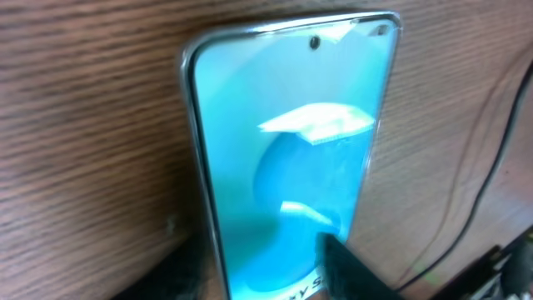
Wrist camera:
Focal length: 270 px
how far is the hand from the phone at the finger tips
In centimeters, please.
Answer:
Distance from the fingertips to the phone: 6 centimetres.
